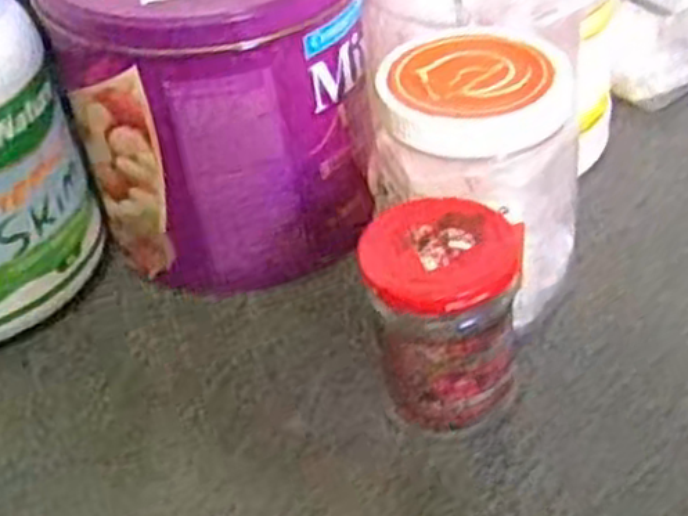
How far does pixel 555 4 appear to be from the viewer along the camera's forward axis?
498mm

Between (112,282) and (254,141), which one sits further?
(112,282)

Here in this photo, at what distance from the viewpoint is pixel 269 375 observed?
0.496 meters

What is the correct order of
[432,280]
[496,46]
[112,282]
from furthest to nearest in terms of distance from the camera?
[112,282], [496,46], [432,280]

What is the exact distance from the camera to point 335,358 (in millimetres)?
494

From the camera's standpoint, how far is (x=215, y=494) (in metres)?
0.451

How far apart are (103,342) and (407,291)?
197mm

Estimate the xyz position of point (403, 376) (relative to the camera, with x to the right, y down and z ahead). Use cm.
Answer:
(2.5, 5.0, 42.9)

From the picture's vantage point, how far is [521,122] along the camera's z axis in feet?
1.448

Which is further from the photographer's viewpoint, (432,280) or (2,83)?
(2,83)

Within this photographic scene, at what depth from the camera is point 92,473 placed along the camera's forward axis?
1.537 feet

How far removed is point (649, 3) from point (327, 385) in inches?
15.43

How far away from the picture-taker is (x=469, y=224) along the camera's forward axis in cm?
42.4

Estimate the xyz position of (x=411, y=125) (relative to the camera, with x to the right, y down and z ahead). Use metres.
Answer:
(0.029, -0.056, 0.436)

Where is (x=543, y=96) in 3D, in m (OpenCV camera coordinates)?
(0.087, -0.071, 0.441)

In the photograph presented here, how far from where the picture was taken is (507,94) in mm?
436

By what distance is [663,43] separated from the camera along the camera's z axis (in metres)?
0.628

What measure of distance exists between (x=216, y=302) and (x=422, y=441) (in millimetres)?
145

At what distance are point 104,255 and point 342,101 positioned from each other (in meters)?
0.161

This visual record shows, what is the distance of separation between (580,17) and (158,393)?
27.6 cm

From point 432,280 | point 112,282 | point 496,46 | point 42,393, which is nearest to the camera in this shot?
point 432,280

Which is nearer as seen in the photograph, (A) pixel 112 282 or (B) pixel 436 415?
(B) pixel 436 415

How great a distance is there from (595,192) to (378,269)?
23.0cm
